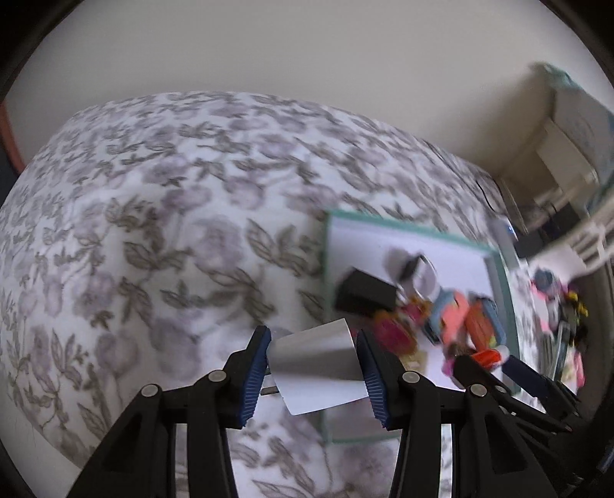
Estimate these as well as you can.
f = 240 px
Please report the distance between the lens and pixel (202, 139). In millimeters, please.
~296 mm

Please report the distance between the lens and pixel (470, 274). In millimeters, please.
~288 mm

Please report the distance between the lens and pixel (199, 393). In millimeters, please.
~64 mm

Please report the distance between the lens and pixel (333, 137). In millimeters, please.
~352 mm

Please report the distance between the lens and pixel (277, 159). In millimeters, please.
~299 mm

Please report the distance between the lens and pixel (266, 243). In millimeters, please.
~244 mm

